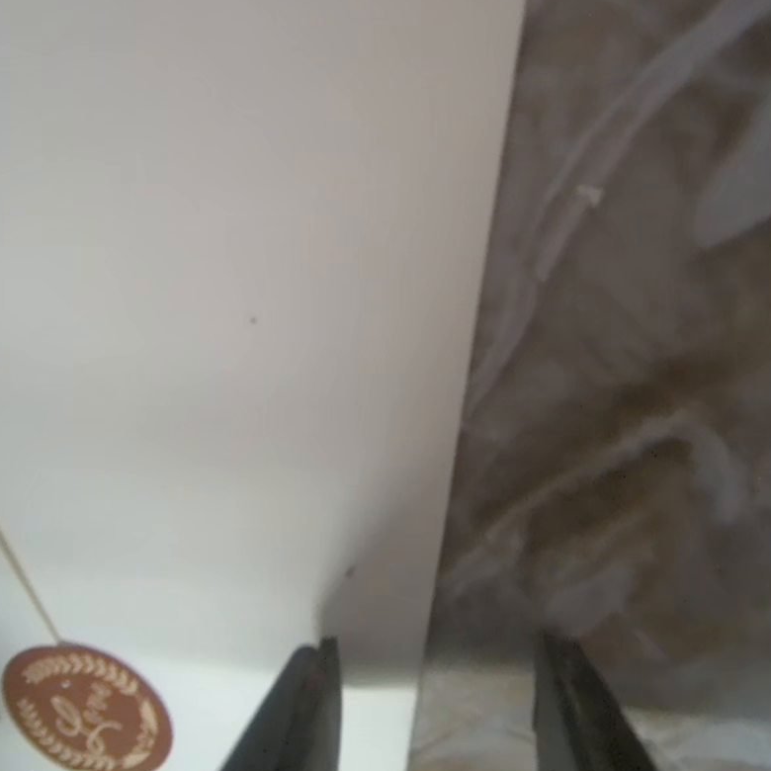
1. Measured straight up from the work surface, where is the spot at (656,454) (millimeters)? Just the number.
0
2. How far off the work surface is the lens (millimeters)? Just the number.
70
